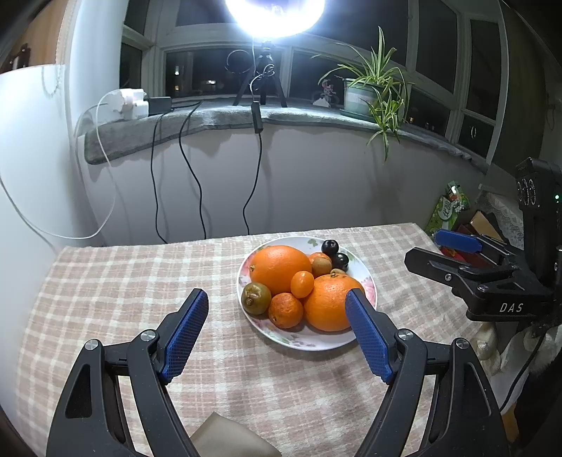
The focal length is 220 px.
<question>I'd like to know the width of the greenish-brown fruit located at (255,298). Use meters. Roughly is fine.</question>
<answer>0.03</answer>
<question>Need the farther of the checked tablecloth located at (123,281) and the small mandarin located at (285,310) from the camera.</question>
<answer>checked tablecloth</answer>
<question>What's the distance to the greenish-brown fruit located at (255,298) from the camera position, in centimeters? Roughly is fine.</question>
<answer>21</answer>
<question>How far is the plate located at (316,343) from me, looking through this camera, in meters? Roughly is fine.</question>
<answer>0.20</answer>
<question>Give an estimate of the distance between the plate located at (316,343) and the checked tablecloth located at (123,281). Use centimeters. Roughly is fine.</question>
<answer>28</answer>
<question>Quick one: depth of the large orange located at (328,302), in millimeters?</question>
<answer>204</answer>
